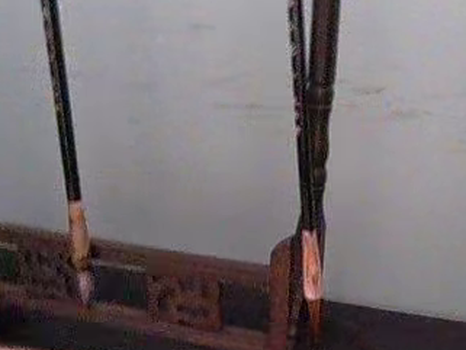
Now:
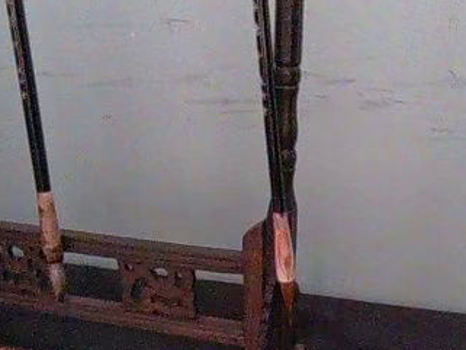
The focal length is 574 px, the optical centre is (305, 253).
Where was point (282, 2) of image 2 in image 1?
[318, 23]
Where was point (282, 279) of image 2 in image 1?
[309, 296]
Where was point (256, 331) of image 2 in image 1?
[281, 345]
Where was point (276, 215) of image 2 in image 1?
[305, 233]
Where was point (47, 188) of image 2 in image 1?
[77, 197]
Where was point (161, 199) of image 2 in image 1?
[186, 203]
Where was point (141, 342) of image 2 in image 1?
[165, 347]
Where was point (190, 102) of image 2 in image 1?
[217, 108]
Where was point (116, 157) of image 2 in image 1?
[142, 161]
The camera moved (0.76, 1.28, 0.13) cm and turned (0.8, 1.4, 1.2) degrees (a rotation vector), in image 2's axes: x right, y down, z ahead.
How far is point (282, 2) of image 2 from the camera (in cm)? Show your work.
In image 1: (318, 23)
Lens distortion: small
With the camera's turn undone = (318, 23) rotated by (-0.8, -1.4, -1.2) degrees = (299, 32)
Disparity in y = 32 - 2 = 30 px
Pixels from centre = 32 - 253 = -221 px
Depth = (focal length × move down - pixels from centre × move ahead) / disparity = (574 × 1.28 - (-221) × 0.13) / 30 = (734.72 - (-28.73)) / 30 = 763.45 / 30 = 25.4 cm
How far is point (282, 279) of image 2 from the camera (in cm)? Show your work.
In image 1: (309, 296)
Lens distortion: small
With the camera's turn undone = (309, 296) rotated by (-0.8, -1.4, -1.2) degrees = (296, 304)
Disparity in y = 304 - 279 = 25 px
Pixels from centre = 304 - 253 = 51 px
Depth = (focal length × move down - pixels from centre × move ahead) / disparity = (574 × 1.28 - 51 × 0.13) / 25 = (734.72 - 6.63) / 25 = 728.09 / 25 = 29.1 cm
